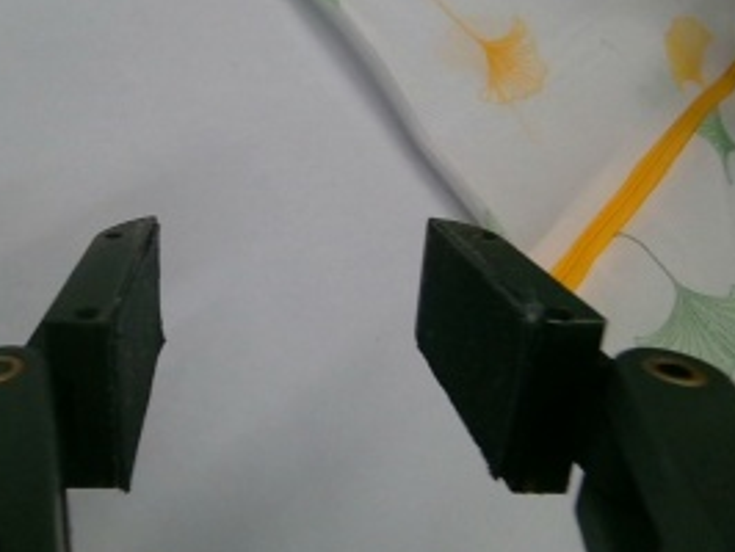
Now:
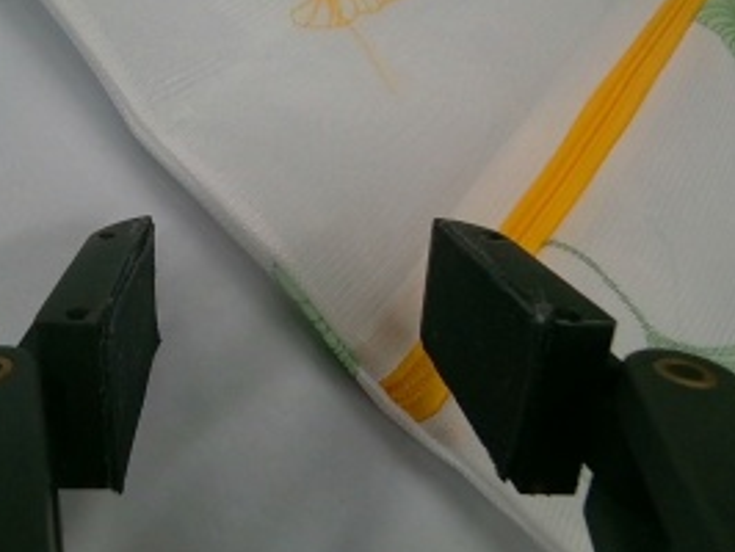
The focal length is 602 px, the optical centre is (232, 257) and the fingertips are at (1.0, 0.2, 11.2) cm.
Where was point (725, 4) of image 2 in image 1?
[714, 126]
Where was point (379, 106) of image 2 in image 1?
[525, 148]
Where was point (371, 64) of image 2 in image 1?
[520, 126]
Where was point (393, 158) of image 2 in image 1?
[533, 177]
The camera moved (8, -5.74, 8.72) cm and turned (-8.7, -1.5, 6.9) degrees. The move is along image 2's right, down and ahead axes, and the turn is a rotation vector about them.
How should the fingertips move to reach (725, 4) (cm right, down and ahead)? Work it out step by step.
Match in image 1: (714, 126)
Lens distortion: small
Corrected for the turn = (714, 126) rotated by (8.7, 1.5, -6.9) degrees = (742, -42)
Disparity in y = -42 - 4 = -46 px
Pixels from centre = -42 - 257 = -299 px
Depth = (focal length * move down - pixels from centre * move ahead) / disparity = (602 * (-5.74) - (-299) * 8.72) / (-46) = (-3455.48 - (-2607.28)) / (-46) = -848.2 / (-46) = 18.4 cm
Right of the camera ~ 15.2 cm
Down from the camera ~ -7.9 cm
Offset = (right, down, depth) - fingertips = (15.2, -7.9, 18.4) - (1.0, 0.2, 11.2) = (14.2, -8.1, 7.2) cm
Between the fingers? no
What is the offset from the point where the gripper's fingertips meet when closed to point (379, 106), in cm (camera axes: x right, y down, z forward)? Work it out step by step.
Match in image 1: (525, 148)
Lens distortion: small
Corrected for the turn = (525, 148) rotated by (8.7, 1.5, -6.9) degrees = (537, 10)
Disparity in x = 537 - 379 = 158 px
Pixels from centre = 537 - 232 = 305 px
Depth = (focal length * move right - pixels from centre * move ahead) / disparity = (602 * 8 - 305 * 8.72) / 158 = (4816 - 2659.6) / 158 = 2156.4 / 158 = 13.6 cm
Right of the camera = (x - centre x) * depth / focal length = (379 - 232) * 13.6 / 602 = 3.3 cm
Down from the camera = (y - centre y) * depth / focal length = (106 - 257) * 13.6 / 602 = -3.4 cm
Offset = (right, down, depth) - fingertips = (3.3, -3.4, 13.6) - (1.0, 0.2, 11.2) = (2.3, -3.6, 2.4) cm
Between the fingers? no
